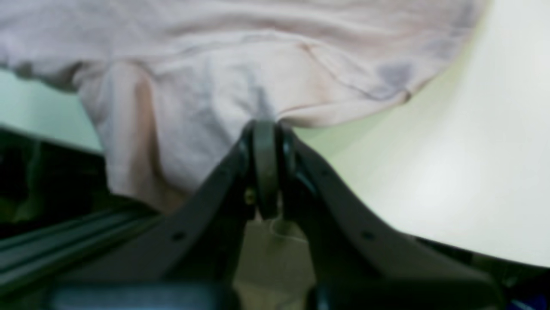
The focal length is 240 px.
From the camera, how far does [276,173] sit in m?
0.096

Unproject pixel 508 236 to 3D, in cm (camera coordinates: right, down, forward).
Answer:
(16.6, 5.8, 16.6)

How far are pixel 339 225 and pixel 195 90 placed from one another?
0.133m

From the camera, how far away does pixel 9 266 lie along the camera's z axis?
15.9cm

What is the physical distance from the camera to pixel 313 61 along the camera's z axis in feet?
0.506

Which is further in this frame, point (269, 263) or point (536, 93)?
point (269, 263)

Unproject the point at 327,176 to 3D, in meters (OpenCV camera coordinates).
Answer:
(0.018, 0.007, 0.081)

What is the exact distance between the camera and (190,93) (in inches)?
6.20

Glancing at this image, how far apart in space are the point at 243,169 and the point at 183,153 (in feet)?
0.271

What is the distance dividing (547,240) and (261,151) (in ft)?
0.723

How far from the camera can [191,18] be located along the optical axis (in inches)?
6.33

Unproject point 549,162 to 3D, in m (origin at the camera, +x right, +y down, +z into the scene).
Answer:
(0.193, 0.005, 0.162)

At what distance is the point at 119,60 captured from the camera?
6.36 inches

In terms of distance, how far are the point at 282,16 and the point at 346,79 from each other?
60 millimetres

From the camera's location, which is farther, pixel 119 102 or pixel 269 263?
pixel 269 263

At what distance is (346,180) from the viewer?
172 millimetres

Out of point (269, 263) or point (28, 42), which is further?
point (269, 263)

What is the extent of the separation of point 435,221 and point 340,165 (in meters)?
0.079

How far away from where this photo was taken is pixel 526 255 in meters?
0.165

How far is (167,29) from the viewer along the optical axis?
0.534ft

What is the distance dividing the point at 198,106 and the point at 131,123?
46 mm
